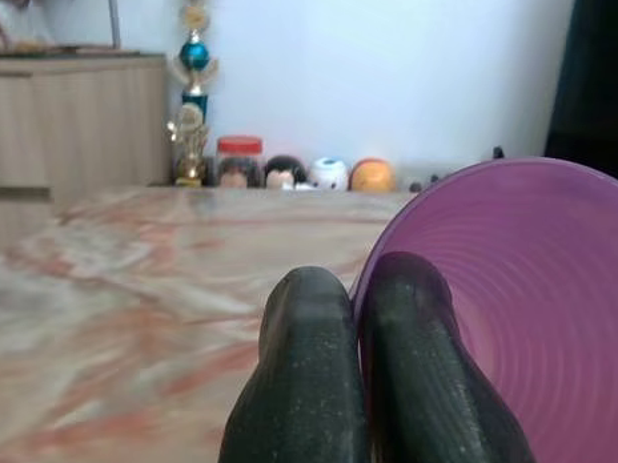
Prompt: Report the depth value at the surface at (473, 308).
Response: 15.0 centimetres

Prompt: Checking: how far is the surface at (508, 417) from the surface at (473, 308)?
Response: 9.0 centimetres

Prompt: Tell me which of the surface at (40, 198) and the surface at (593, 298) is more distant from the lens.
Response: the surface at (40, 198)

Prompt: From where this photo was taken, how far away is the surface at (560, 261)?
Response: 12.6 centimetres

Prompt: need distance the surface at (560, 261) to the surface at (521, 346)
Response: 2.9 centimetres

